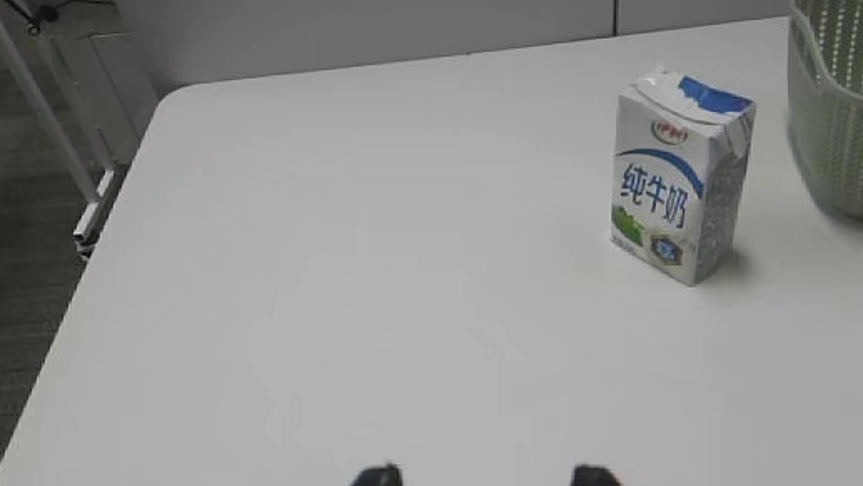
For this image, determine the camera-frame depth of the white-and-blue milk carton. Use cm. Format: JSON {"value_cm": 42.4}
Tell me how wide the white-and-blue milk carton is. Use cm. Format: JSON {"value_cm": 6.9}
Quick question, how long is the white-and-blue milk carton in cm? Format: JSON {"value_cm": 11.0}
